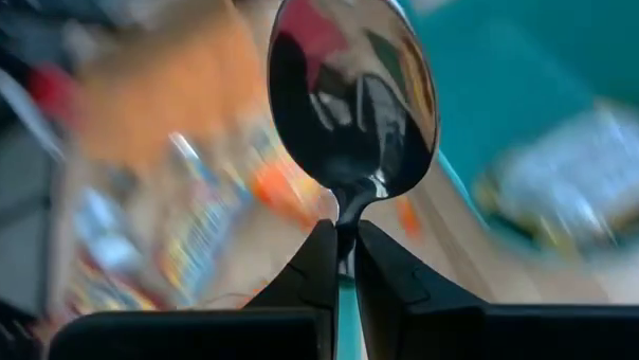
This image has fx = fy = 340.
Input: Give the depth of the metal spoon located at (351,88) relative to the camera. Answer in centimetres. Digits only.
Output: 10.4
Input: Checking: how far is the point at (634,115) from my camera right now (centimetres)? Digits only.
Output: 28.4
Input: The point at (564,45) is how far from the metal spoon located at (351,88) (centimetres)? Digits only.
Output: 33.2
